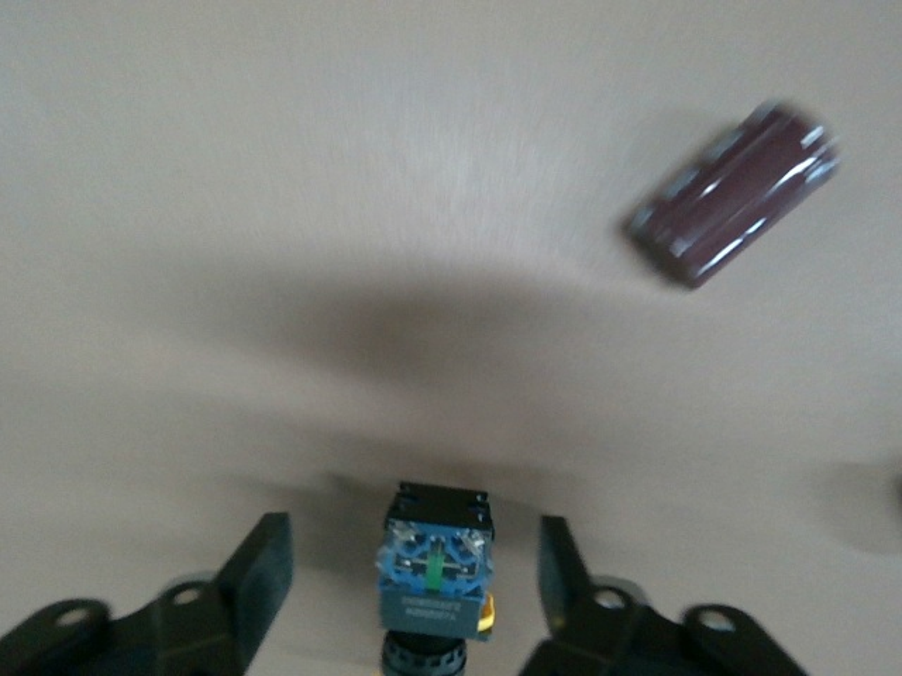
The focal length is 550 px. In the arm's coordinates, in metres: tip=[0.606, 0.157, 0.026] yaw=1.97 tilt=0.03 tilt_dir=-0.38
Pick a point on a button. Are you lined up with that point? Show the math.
Button: pixel (434, 564)
Where the gripper would land: (419, 531)
Gap right in the image ≈ 0.004 m
Gap up in the image ≈ -0.010 m
Image right, in the arm's axes = (cos(yaw), sin(yaw)) = (cos(1.97), sin(1.97)) = (-0.389, 0.921)
Image up, in the arm's axes = (-sin(yaw), cos(yaw)) = (-0.921, -0.389)
Move = gap right × image right + gap up × image up = 0.004 × (-0.389, 0.921) + (-0.010) × (-0.921, -0.389) = (0.008, 0.008) m
New position = tip + move = (0.606, 0.157) + (0.008, 0.008) = (0.614, 0.165) m
Distance to move = √(0.008² + 0.008²) = 0.011 m
Lined up (within 0.02 m)? 0.011 < 0.02, so yes
